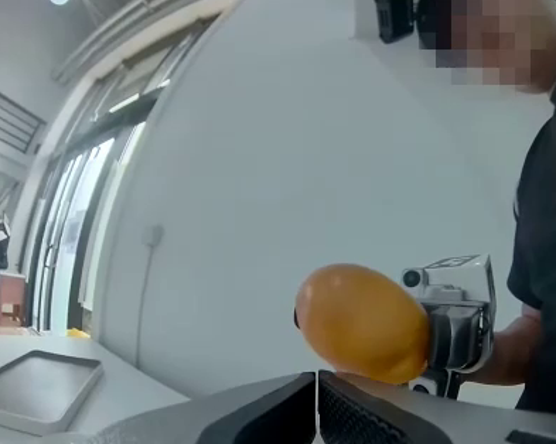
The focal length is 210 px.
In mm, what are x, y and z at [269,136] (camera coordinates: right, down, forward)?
(-38, -346, 864)

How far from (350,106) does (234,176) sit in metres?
0.531

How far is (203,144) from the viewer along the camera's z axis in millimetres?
982

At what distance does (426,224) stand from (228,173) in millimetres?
737

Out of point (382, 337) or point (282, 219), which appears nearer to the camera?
point (382, 337)

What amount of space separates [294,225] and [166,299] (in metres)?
0.581

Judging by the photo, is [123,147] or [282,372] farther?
[123,147]

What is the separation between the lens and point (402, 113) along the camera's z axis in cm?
71.8

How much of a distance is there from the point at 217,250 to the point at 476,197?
908mm

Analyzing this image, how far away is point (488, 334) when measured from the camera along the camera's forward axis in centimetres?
10.6

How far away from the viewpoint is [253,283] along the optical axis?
67.4cm

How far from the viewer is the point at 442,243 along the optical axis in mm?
525

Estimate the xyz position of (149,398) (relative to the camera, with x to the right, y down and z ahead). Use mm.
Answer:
(-378, 459, 427)

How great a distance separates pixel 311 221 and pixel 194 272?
46.8 cm

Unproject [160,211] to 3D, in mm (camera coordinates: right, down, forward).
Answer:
(-528, -61, 934)

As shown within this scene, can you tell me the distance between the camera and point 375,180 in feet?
2.169

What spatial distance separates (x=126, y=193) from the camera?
1069 mm

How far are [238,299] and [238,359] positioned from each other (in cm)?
20.3

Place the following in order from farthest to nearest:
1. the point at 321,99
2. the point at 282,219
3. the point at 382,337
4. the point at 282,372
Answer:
1. the point at 321,99
2. the point at 282,219
3. the point at 282,372
4. the point at 382,337

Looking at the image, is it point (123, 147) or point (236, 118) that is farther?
point (123, 147)

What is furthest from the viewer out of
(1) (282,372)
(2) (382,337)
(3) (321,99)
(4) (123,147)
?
(4) (123,147)

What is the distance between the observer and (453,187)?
569mm

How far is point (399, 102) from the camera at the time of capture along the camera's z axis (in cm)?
74.1
